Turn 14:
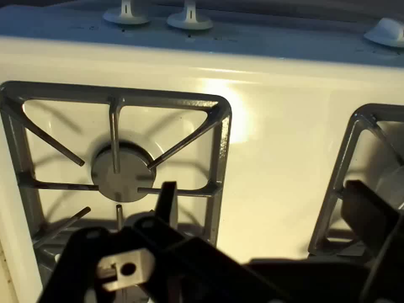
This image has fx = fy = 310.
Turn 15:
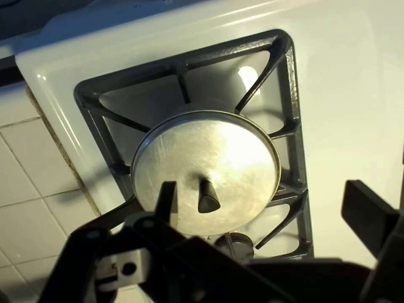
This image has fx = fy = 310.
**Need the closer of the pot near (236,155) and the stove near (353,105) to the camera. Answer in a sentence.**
In this photo, of the pot near (236,155) and the stove near (353,105), the one closer to the camera is the pot.

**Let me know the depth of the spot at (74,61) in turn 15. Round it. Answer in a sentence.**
By my estimate, the spot at (74,61) in turn 15 is 35 cm from the camera.

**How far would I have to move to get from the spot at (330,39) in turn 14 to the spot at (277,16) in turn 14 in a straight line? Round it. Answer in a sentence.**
A straight line from the spot at (330,39) in turn 14 to the spot at (277,16) in turn 14 would be 8 cm long.

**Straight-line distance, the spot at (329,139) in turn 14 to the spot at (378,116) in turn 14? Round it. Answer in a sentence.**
Measured point to point, the spot at (329,139) in turn 14 and the spot at (378,116) in turn 14 are 6 cm apart.

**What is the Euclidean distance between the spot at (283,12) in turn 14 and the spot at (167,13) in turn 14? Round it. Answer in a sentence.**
The actual distance between the spot at (283,12) in turn 14 and the spot at (167,13) in turn 14 is close to 15 cm.

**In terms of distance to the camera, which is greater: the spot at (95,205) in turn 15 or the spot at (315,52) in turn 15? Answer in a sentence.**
Of the two, the spot at (95,205) in turn 15 and the spot at (315,52) in turn 15, the farther is the spot at (95,205) in turn 15.

